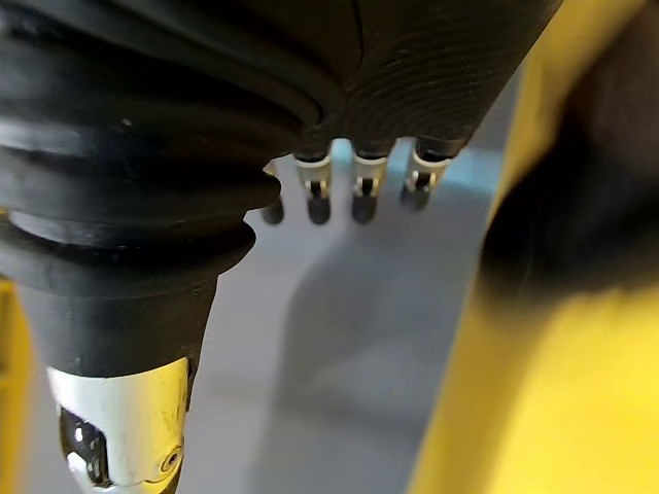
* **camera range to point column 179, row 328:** 6.7 cm
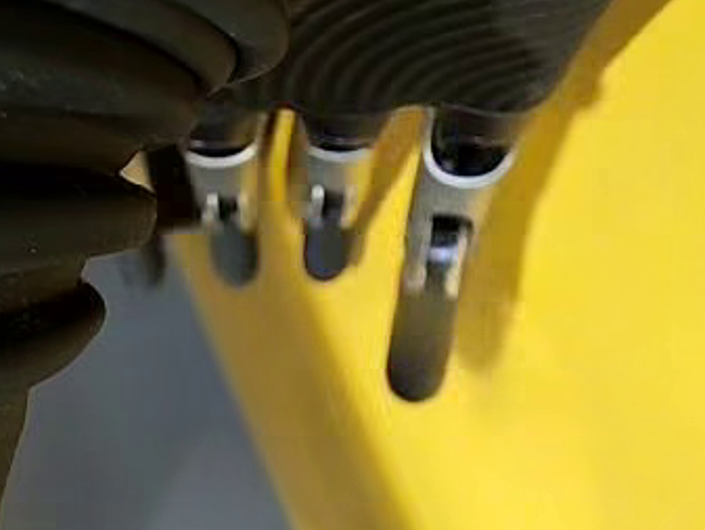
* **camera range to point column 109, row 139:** 5.9 cm
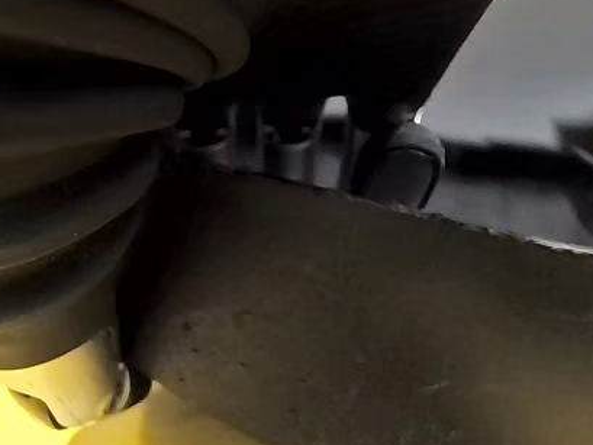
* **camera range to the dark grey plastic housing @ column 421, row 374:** 9.0 cm
